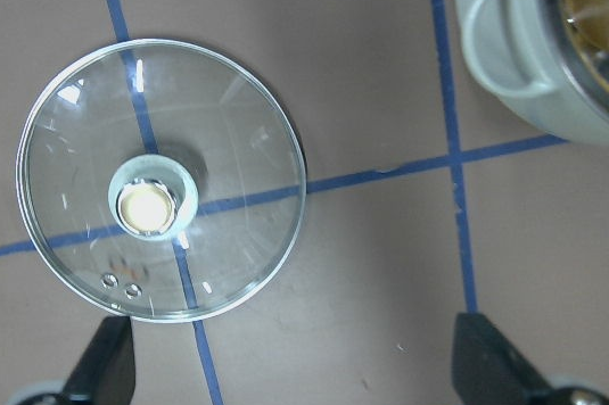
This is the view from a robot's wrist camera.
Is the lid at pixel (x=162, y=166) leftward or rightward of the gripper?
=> Left
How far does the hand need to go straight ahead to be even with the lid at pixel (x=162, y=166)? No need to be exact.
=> 24 cm
